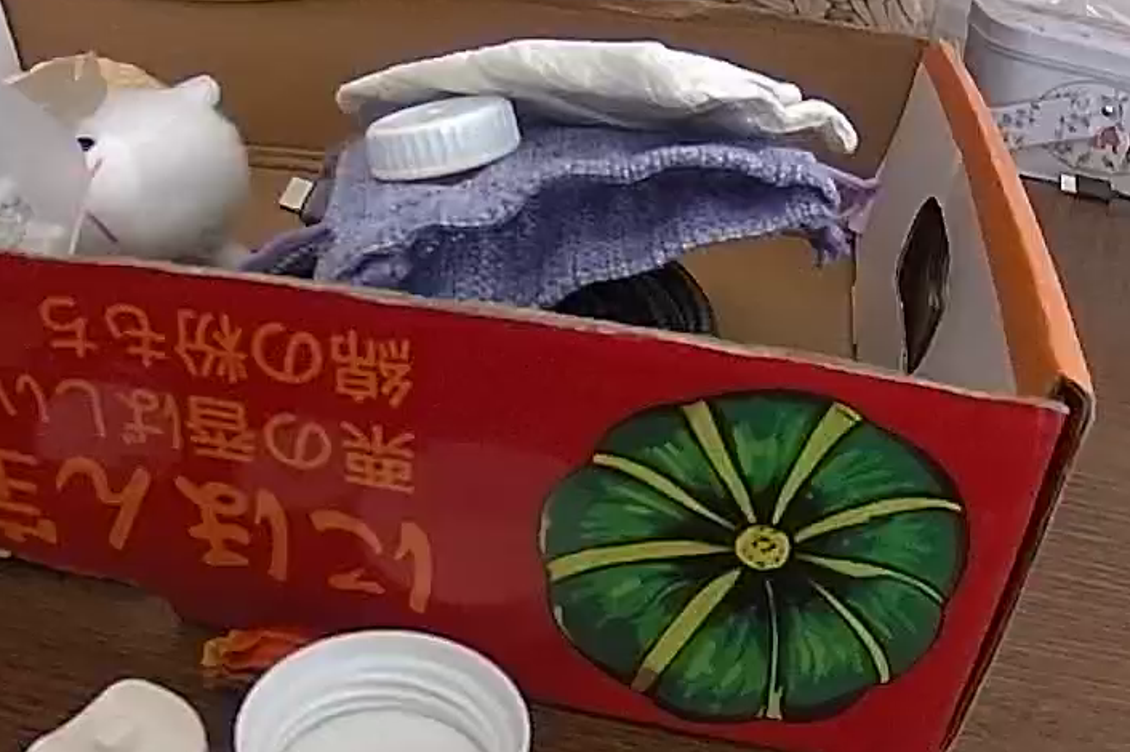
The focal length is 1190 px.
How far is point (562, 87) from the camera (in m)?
0.206
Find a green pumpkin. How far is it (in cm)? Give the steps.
Pixel: (751, 554)
Endpoints: (543, 556), (964, 556)
Span in the image = 964 - 543 = 421 px
Real span ~ 6.0 cm
Distance = focal length * real span / span in the image = 1190 * 6.0 / 421 = 17.0 cm
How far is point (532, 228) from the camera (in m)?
0.190
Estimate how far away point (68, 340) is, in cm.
17.2
